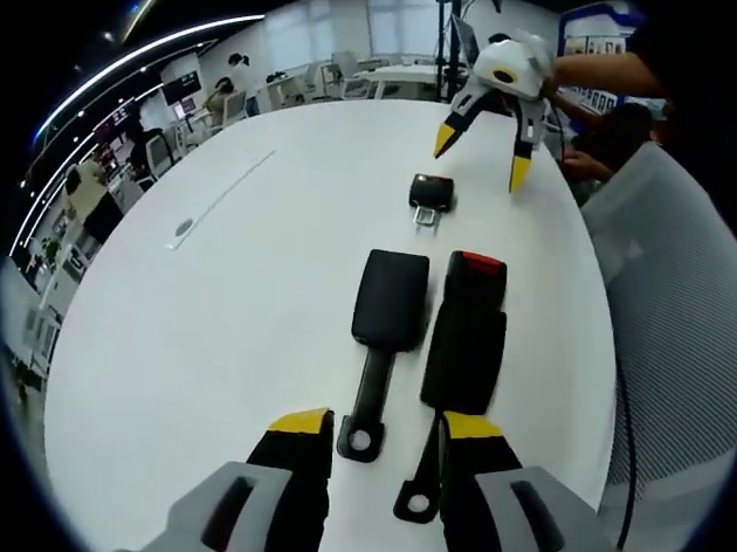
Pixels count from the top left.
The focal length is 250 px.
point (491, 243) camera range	24 centimeters
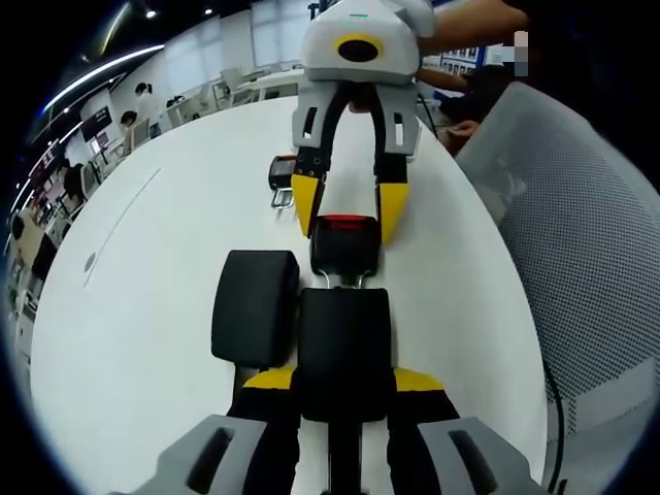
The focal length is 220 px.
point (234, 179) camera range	25 centimeters
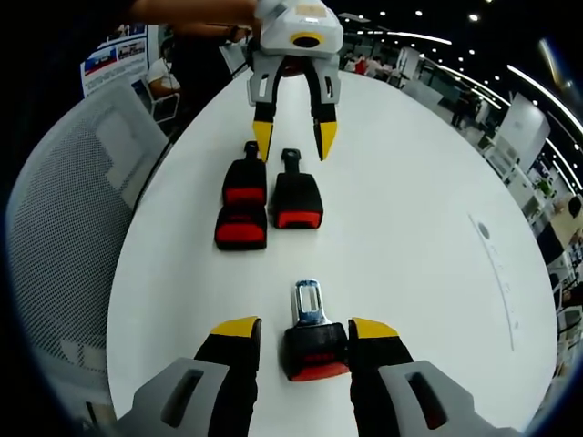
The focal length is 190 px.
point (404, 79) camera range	317 centimeters
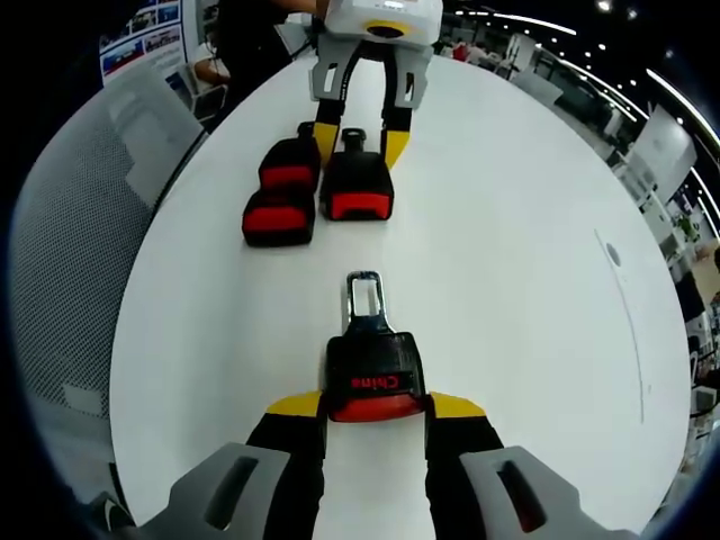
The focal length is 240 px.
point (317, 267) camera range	17 centimeters
